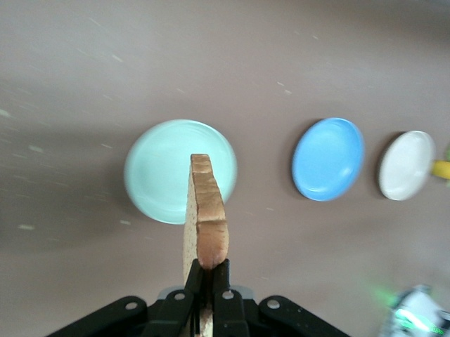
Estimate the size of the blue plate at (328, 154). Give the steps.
Physical span ≈ 19.6 cm
Edges: (317, 200), (338, 118)
Span in pixels = sqrt((338 - 317)^2 + (200 - 118)^2) = 85 px
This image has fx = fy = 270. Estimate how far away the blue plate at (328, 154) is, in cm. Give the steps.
Distance = focal length * physical span / span in pixels = 270 * 19.6 / 85 = 62.3 cm
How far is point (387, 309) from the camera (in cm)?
95.2
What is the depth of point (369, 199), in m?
0.75
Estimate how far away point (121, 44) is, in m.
0.43
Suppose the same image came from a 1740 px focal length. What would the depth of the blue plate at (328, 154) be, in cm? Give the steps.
Distance = focal length * physical span / span in pixels = 1740 * 19.6 / 85 = 401.2 cm
